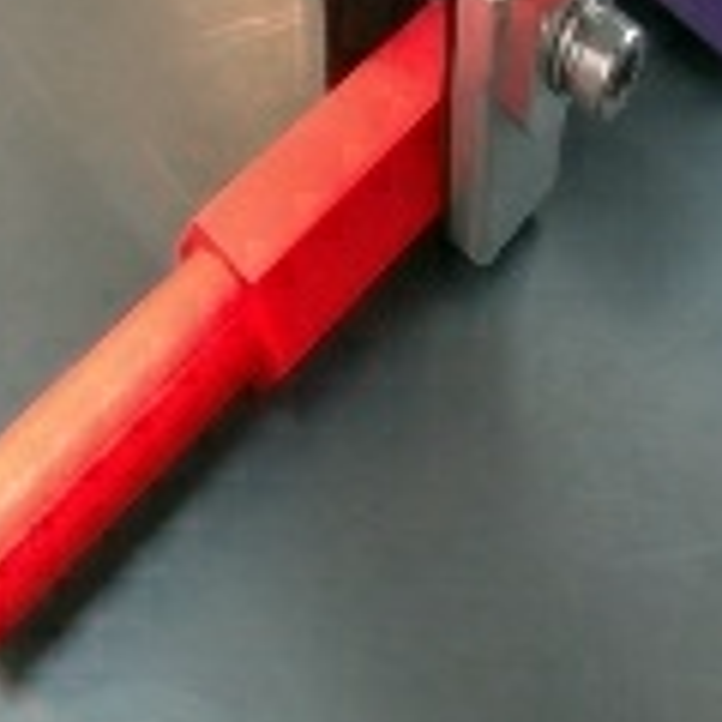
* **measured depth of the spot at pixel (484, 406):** 13.6 cm
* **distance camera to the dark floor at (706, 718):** 11.7 cm
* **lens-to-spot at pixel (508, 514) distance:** 12.8 cm
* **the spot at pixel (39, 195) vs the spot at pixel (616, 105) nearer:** The spot at pixel (616, 105)
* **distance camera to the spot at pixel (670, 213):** 15.2 cm
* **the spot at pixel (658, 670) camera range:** 11.9 cm
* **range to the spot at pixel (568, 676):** 11.9 cm
